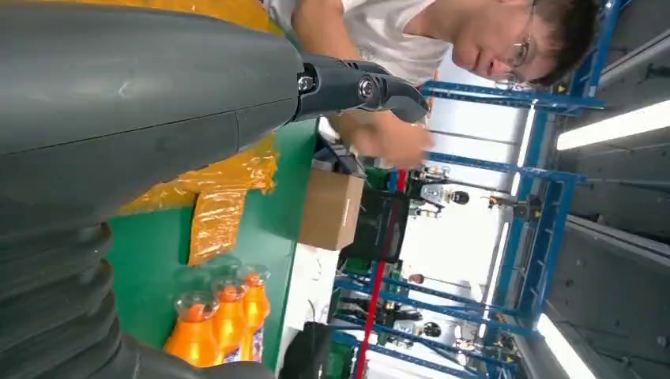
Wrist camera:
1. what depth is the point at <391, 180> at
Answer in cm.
239 cm
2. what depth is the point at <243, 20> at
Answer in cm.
52 cm
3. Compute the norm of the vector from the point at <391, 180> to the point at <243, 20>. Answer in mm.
1945 mm
